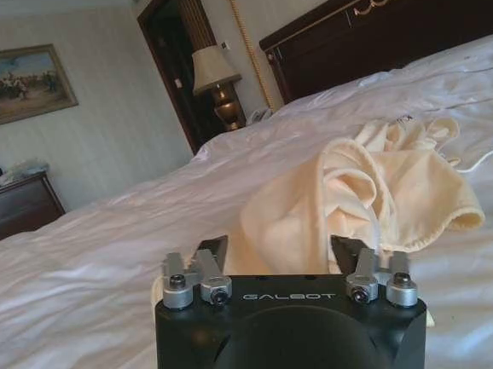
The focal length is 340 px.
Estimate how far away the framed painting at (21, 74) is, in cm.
308.5
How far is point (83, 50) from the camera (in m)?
3.439
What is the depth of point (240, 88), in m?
3.025
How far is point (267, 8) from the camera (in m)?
2.476
